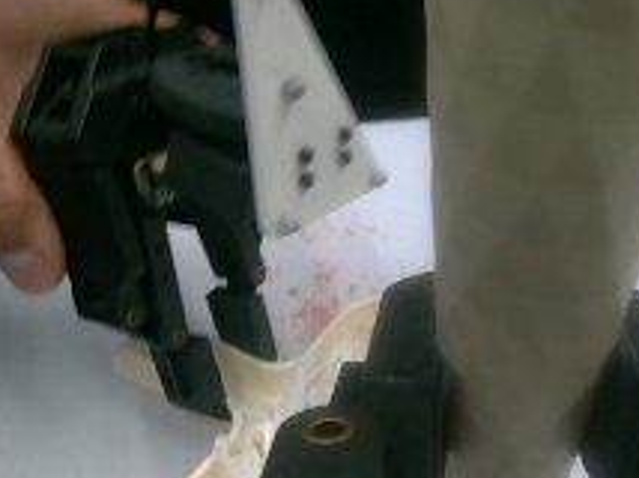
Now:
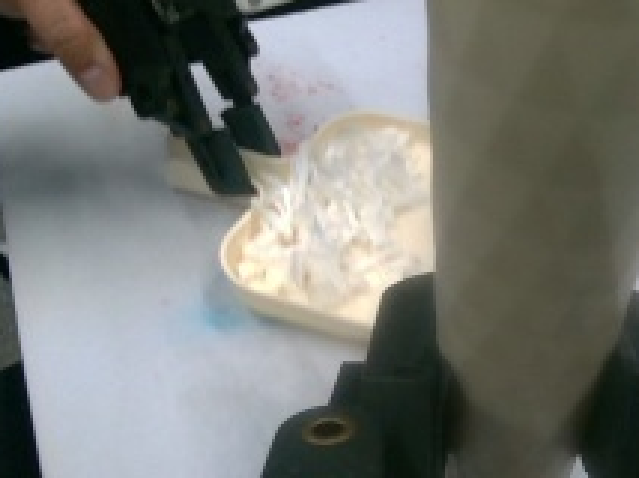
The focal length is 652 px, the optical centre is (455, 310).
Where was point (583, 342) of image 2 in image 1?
on the gripper
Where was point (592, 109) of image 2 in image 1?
on the gripper
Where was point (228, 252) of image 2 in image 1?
out of view
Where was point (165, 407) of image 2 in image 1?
out of view
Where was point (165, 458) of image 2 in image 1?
out of view
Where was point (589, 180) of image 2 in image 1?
on the gripper
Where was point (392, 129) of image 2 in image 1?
hidden
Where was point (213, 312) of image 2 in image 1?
out of view
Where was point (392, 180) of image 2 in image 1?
hidden
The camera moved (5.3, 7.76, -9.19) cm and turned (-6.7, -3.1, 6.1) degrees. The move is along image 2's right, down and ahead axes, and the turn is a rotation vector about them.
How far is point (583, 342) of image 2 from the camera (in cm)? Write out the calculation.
Match in image 1: it moves with the camera, so can't triangulate
Depth ≈ 7.8 cm
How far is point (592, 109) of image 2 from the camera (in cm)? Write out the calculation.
Match in image 1: it moves with the camera, so can't triangulate
Depth ≈ 5.5 cm
